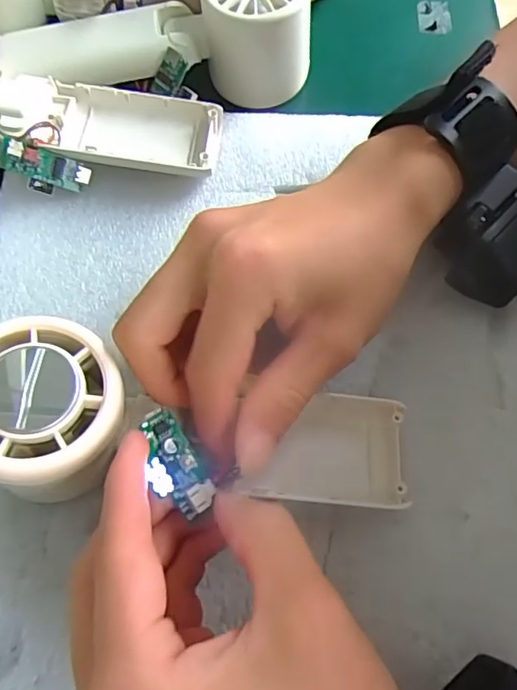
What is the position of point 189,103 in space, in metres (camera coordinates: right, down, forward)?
(-0.035, -0.123, 0.272)

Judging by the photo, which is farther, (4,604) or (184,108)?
(184,108)

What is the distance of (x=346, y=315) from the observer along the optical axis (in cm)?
18.3

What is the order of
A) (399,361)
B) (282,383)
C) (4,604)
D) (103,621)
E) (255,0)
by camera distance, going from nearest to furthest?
(103,621), (282,383), (4,604), (399,361), (255,0)

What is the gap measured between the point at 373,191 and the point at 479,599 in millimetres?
158

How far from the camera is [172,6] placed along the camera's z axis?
0.911 feet

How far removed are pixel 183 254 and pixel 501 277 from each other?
0.13m

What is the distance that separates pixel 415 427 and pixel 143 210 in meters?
0.17

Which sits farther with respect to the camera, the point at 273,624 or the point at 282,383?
the point at 282,383

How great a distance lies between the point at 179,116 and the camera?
27.6 centimetres

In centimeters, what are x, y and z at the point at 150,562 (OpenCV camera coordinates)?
(-2.9, 5.8, 14.4)

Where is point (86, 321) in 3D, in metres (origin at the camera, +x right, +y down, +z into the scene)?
(-0.078, -0.011, 0.245)

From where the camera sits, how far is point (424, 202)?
0.672 ft

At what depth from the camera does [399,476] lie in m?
0.21

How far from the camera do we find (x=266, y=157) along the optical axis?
27.6 cm

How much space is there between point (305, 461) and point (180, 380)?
0.211 ft

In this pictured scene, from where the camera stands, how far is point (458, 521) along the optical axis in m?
0.21

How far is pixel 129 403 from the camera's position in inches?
7.95

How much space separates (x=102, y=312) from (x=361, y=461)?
132 millimetres

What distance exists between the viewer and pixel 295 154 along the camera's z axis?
27.8cm

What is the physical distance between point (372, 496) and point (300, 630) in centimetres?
8.0

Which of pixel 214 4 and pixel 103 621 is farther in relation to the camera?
pixel 214 4

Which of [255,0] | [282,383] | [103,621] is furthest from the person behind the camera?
[255,0]
